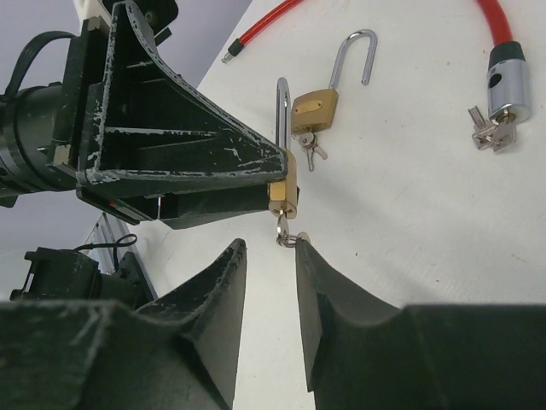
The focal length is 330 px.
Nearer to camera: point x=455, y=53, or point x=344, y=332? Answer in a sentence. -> Pretty sure it's point x=344, y=332.
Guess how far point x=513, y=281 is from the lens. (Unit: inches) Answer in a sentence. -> It's 8.0 in away.
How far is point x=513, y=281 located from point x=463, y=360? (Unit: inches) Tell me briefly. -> Roughly 8.6 in.
